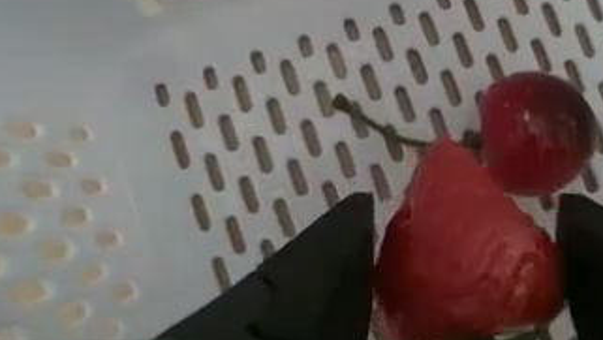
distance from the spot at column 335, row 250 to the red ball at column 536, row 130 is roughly 5cm
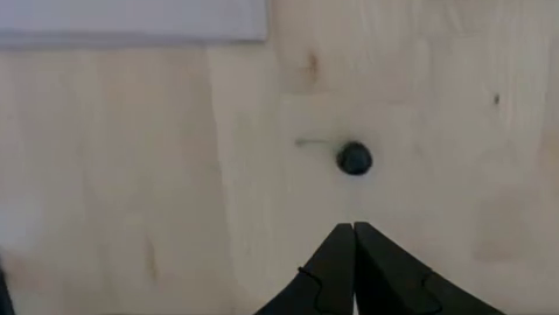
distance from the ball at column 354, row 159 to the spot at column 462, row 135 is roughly 8cm
